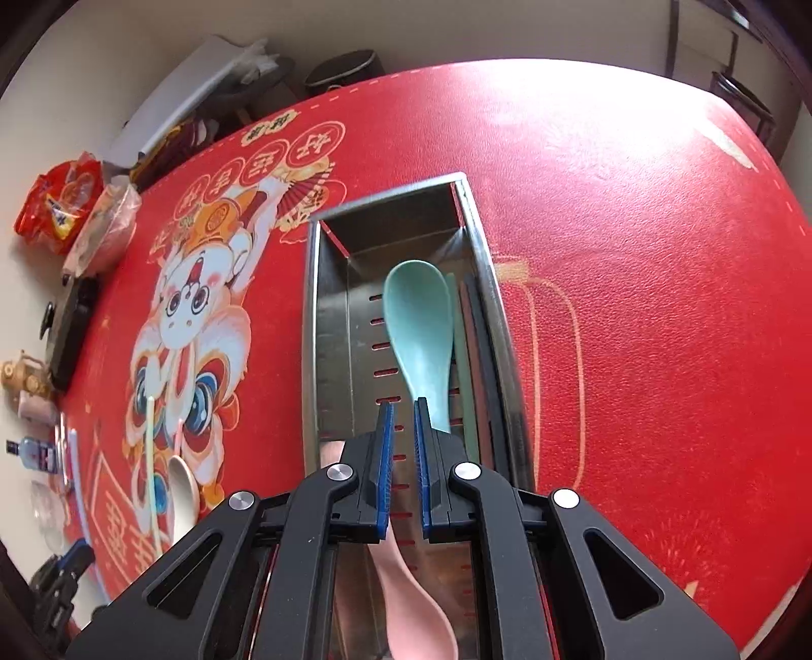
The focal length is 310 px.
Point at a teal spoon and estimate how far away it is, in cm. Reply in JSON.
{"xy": [419, 320], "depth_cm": 16.6}
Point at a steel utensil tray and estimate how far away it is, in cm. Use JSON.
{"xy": [325, 325], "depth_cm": 16.2}
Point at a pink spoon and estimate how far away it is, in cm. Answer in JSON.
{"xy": [411, 599], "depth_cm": 11.5}
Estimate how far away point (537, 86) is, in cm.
22.7
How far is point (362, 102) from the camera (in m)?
0.29
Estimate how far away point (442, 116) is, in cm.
24.1
